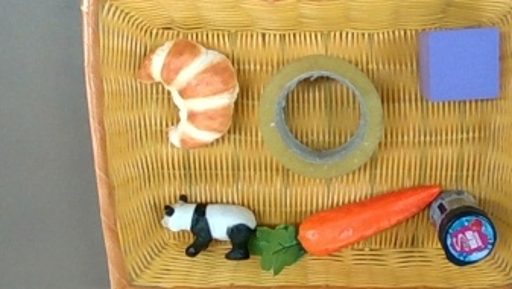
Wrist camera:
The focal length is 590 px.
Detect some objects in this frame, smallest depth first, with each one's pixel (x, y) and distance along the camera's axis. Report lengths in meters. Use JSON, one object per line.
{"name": "small black-lidded jar", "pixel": [467, 235], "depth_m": 0.507}
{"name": "purple cube", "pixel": [455, 64], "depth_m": 0.507}
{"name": "toy croissant", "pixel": [202, 82], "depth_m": 0.525}
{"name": "tape roll", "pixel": [297, 157], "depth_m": 0.543}
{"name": "orange toy carrot", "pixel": [324, 233], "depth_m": 0.562}
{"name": "toy panda", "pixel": [207, 222], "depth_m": 0.562}

